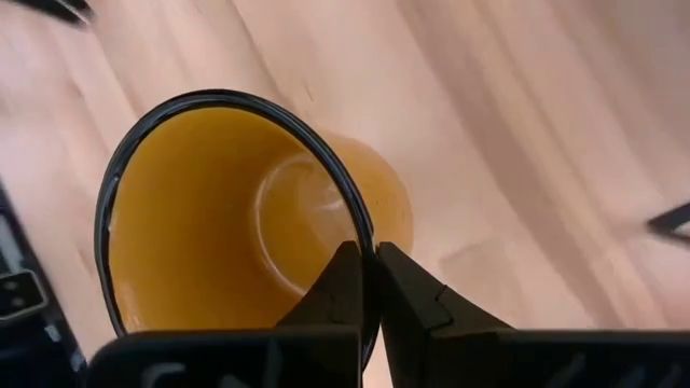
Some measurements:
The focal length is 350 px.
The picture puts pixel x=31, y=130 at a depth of 0.379 meters.
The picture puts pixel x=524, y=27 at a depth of 0.250 meters.
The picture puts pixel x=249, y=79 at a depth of 0.308 meters.
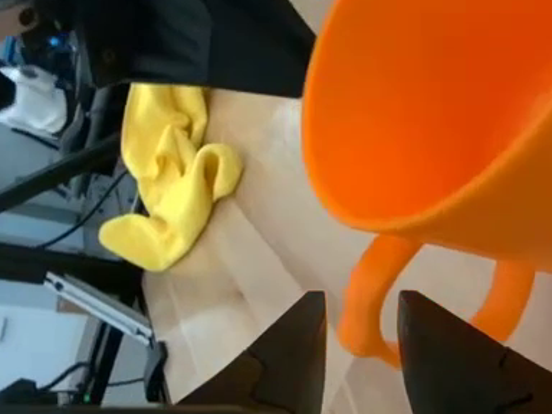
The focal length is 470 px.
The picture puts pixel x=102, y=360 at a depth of 0.659 meters.
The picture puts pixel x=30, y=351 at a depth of 4.915 meters.
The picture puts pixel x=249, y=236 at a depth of 0.369 meters.
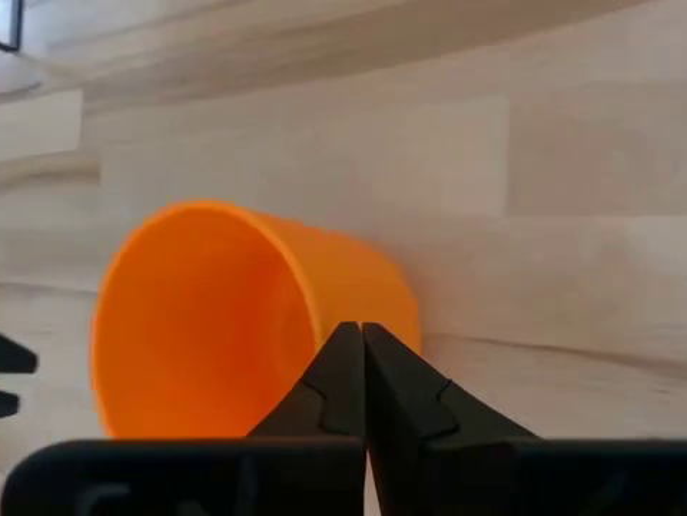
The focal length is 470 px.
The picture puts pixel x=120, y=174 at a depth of 0.283 meters.
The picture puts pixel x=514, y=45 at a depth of 0.182 meters.
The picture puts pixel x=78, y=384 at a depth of 0.291 meters.
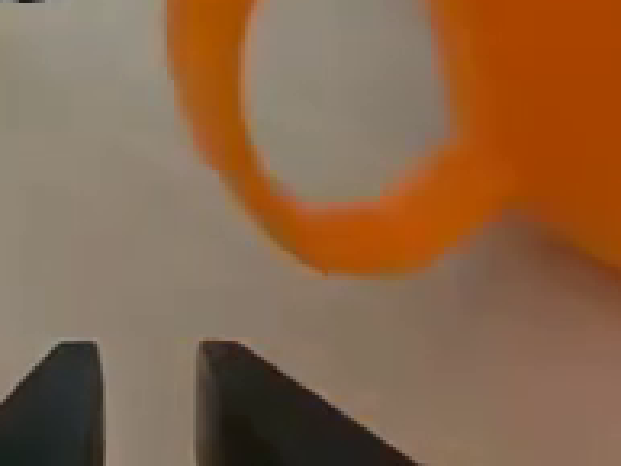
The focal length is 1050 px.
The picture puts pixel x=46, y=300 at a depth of 0.184 meters.
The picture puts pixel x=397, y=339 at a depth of 0.164 meters.
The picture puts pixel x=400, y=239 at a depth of 0.143 meters.
